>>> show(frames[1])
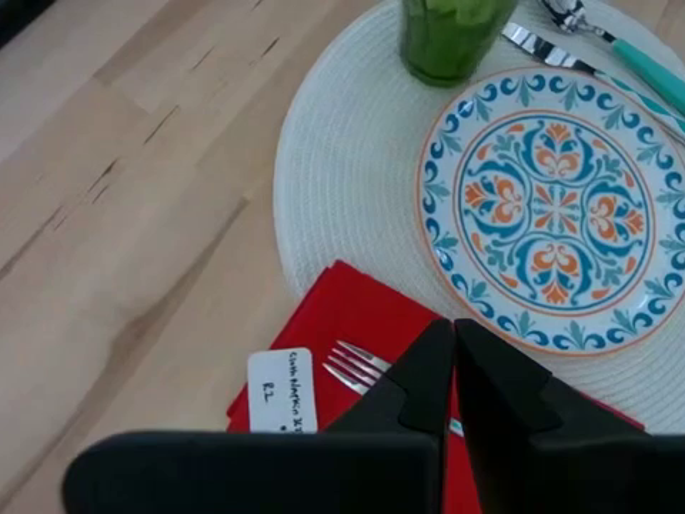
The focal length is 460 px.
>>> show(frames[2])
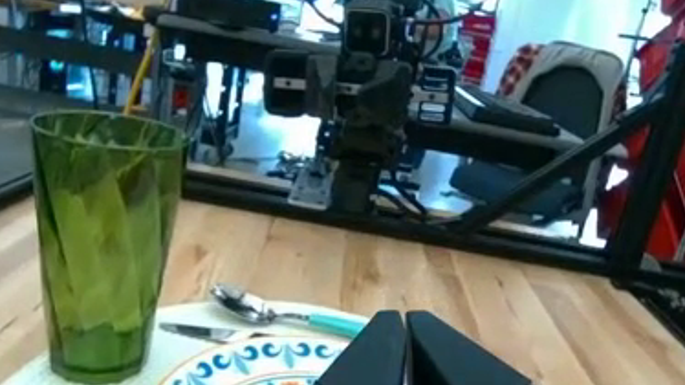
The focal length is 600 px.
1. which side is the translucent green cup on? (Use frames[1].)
right
